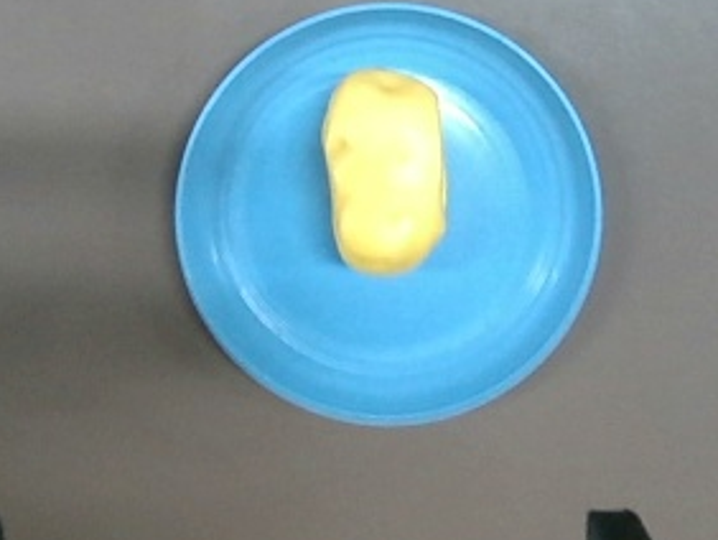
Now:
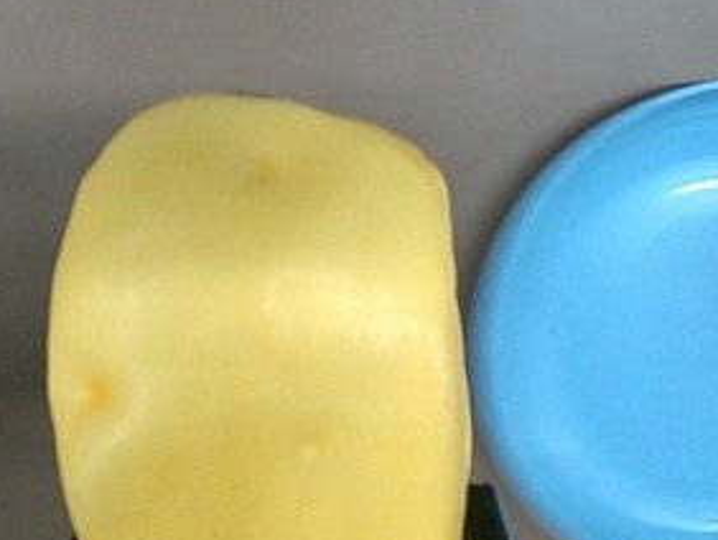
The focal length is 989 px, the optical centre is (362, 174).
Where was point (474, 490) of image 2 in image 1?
on the gripper
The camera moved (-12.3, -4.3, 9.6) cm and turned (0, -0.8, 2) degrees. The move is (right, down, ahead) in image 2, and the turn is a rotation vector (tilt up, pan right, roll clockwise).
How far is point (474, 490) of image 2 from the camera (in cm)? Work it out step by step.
Same point in image 1: it moves with the camera, so can't triangulate
Depth by eye ≈ 15.4 cm
